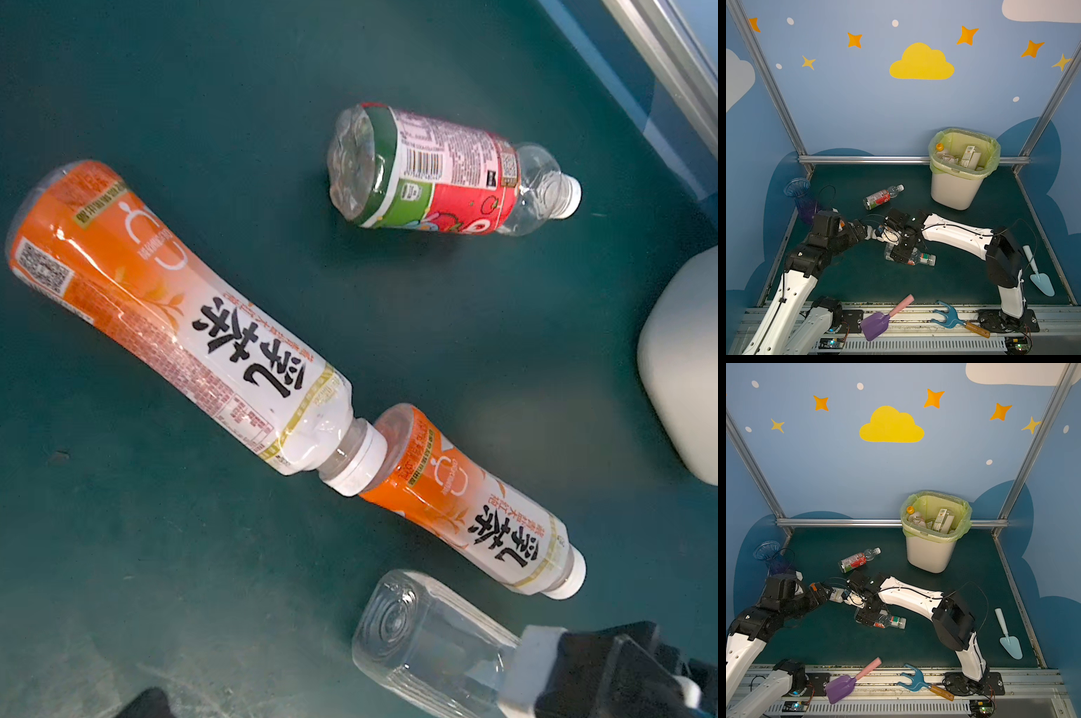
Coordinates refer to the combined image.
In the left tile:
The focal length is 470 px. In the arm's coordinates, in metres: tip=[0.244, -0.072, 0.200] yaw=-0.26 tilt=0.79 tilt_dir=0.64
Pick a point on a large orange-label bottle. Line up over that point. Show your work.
Large orange-label bottle: at (180, 315)
Going straight down, the gripper lands at: (208, 572)
Offset right in the image ≈ -0.027 m
Offset up in the image ≈ 0.111 m
Image right, in the arm's axes = (cos(yaw), sin(yaw)) = (cos(-0.26), sin(-0.26)) = (0.966, -0.257)
Image up, in the arm's axes = (-sin(yaw), cos(yaw)) = (0.257, 0.966)
Move = offset right × image right + offset up × image up = -0.027 × (0.966, -0.257) + 0.111 × (0.257, 0.966) = (0.002, 0.114) m
New position = tip + move = (0.244, -0.072) + (0.002, 0.114) = (0.246, 0.042) m
Length of the move = √(0.002² + 0.114²) = 0.114 m
Lined up before moving (within 0.02 m)? 0.114 ≥ 0.02, so no
